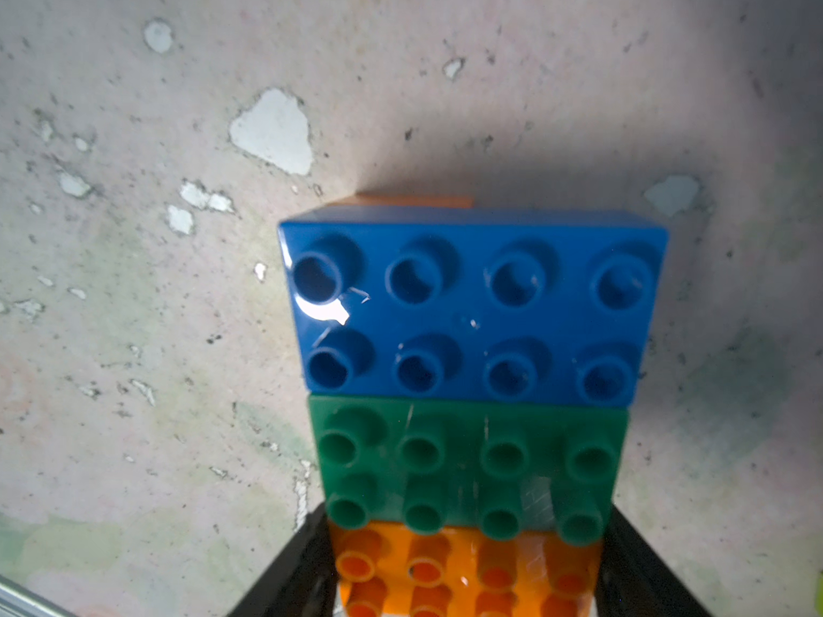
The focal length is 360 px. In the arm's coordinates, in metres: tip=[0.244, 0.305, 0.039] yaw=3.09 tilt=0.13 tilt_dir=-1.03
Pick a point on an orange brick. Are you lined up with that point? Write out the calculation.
Orange brick: pixel (469, 573)
Spot straight below the gripper: (456, 512)
Error right in the image ~ 0.004 m
Error up in the image ~ -0.003 m
Image right, in the arm's axes = (cos(yaw), sin(yaw)) = (cos(3.09), sin(3.09)) = (-0.999, 0.052)
Image up, in the arm's axes = (-sin(yaw), cos(yaw)) = (-0.052, -0.999)
Move = error right * image right + error up * image up = 0.004 * (-0.999, 0.052) + (-0.003) * (-0.052, -0.999) = (-0.004, 0.003) m
Goal = tip + move = (0.244, 0.305) + (-0.004, 0.003) = (0.240, 0.308) m
Distance to move = sqrt((-0.004)**2 + 0.003**2) = 0.005 m
Lined up (within 0.02 m)? 0.005 < 0.02, so yes
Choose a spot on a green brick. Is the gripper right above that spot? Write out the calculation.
Green brick: pixel (469, 464)
Spot straight below the gripper: (456, 512)
Error right in the image ~ 0.003 m
Error up in the image ~ 0.026 m
Image right, in the arm's axes = (cos(yaw), sin(yaw)) = (cos(3.09), sin(3.09)) = (-0.999, 0.052)
Image up, in the arm's axes = (-sin(yaw), cos(yaw)) = (-0.052, -0.999)
Move = error right * image right + error up * image up = 0.003 * (-0.999, 0.052) + 0.026 * (-0.052, -0.999) = (-0.004, -0.026) m
Goal = tip + move = (0.244, 0.305) + (-0.004, -0.026) = (0.240, 0.279) m
Distance to move = sqrt((-0.004)**2 + (-0.026)**2) = 0.026 m
Lined up (within 0.02 m)? 0.026 >= 0.02, so no
